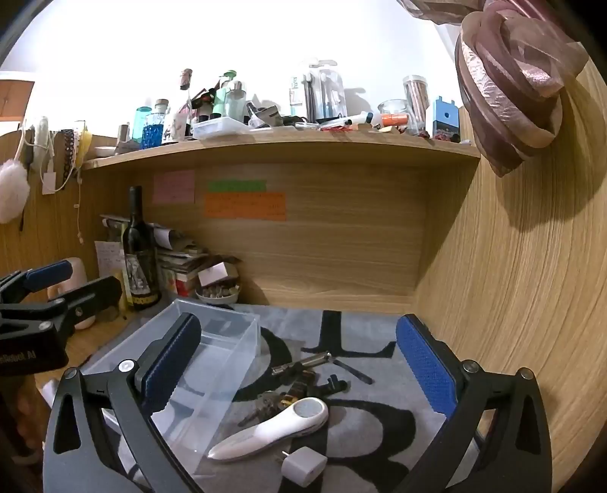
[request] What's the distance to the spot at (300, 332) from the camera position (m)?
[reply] That's 0.438 m.
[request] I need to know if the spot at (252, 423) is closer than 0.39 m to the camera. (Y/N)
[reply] Y
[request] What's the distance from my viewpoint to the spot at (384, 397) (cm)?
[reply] About 27.0 cm from the camera.
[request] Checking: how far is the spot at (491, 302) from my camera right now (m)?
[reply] About 0.213 m from the camera.
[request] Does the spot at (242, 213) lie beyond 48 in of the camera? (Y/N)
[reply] N
